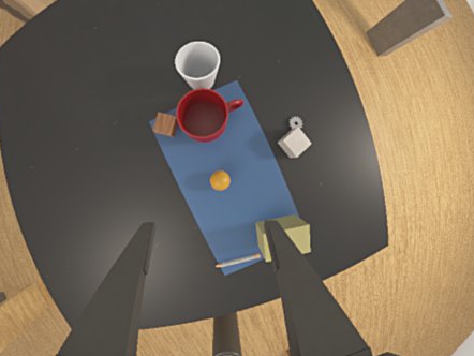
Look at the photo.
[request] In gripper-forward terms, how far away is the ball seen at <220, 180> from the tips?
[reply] Roughly 9.9in
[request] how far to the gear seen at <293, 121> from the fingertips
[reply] Roughly 15.5in
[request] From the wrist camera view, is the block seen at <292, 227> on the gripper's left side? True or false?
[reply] False
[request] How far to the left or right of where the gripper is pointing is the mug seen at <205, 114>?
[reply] 0.3in left
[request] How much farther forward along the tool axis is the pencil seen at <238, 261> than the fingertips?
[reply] Roughly 6.9in
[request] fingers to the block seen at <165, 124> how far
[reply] Roughly 13.1in
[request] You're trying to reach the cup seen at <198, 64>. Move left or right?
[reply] Left
